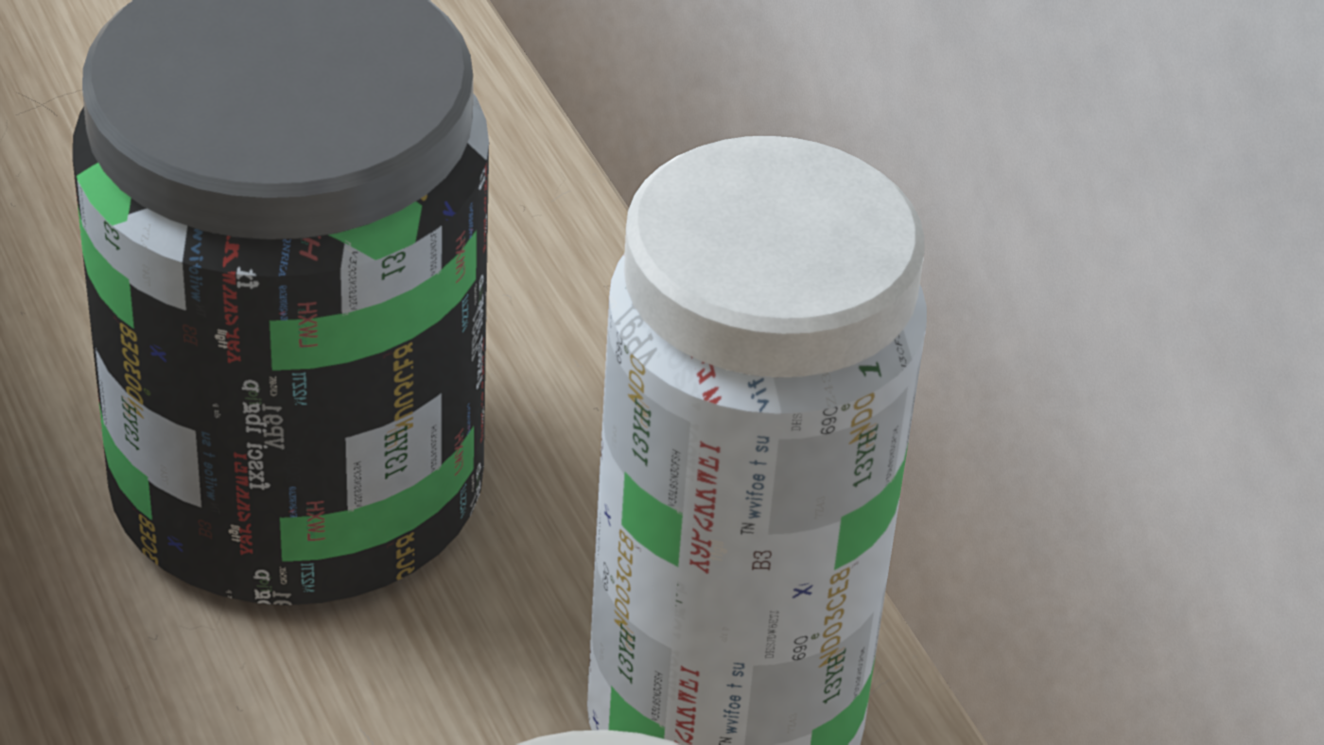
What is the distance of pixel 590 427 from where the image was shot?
2.391ft

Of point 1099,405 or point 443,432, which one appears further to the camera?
point 1099,405

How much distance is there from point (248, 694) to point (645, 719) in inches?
3.80

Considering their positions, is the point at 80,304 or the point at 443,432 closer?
the point at 443,432

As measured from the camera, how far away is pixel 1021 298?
0.99 m

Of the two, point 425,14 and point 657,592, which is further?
point 425,14

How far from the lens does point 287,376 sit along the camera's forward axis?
0.62 metres

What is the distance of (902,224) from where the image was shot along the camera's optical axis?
0.56 m

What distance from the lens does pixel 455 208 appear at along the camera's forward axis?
62.2 cm

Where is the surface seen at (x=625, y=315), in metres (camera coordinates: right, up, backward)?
(-0.007, 0.011, -0.567)

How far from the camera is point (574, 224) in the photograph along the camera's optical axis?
784 millimetres

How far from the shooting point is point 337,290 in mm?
611

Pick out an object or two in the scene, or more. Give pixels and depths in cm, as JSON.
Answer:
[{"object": "jar", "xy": [286, 287], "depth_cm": 60.7}]

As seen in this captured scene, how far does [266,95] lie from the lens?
0.61 m

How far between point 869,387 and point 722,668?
78mm

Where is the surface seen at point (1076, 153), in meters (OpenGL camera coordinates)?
(0.130, 0.069, -0.935)

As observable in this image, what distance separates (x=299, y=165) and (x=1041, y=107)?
0.40 m

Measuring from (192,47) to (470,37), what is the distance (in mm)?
220
